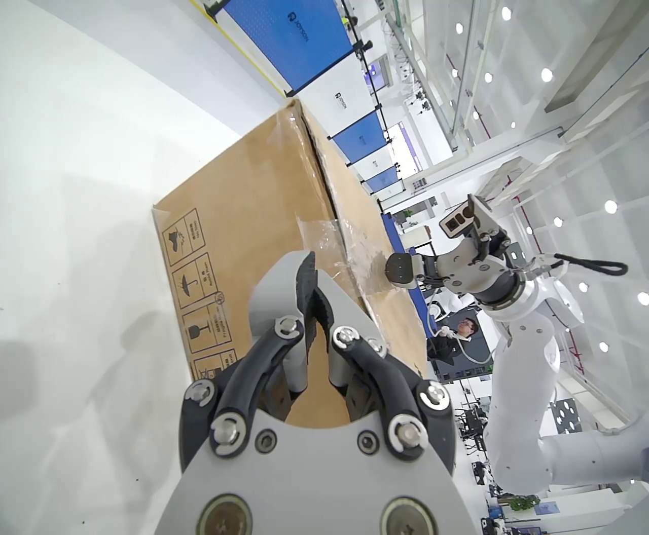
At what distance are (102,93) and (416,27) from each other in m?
8.712

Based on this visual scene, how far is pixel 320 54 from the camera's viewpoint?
9.483 feet

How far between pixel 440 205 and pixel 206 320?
25.775ft

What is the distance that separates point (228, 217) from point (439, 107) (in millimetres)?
7719

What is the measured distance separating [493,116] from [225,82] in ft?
21.532

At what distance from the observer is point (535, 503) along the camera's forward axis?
4.255 meters

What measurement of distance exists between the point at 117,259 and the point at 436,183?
6633mm

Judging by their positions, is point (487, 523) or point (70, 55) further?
point (487, 523)

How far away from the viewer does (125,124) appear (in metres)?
0.220

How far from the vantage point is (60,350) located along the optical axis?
130 millimetres

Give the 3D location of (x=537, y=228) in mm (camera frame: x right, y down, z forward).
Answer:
(6075, -1253, 6330)

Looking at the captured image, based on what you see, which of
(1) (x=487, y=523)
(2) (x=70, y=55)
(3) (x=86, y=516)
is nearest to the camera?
(3) (x=86, y=516)

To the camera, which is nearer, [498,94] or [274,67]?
[274,67]

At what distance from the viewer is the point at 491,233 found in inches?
10.28

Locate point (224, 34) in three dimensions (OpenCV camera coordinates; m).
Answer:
(-0.896, -2.354, 2.233)

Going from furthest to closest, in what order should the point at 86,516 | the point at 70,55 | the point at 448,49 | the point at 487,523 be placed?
the point at 448,49
the point at 487,523
the point at 70,55
the point at 86,516

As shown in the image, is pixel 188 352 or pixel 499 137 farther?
pixel 499 137

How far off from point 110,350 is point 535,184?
8.240 metres

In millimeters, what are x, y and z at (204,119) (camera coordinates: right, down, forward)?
(-158, -219, 336)

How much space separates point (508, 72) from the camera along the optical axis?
4.603 metres

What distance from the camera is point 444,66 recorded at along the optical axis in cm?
579.2

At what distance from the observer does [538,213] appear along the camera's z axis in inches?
238.86

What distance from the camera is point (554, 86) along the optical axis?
3866 mm
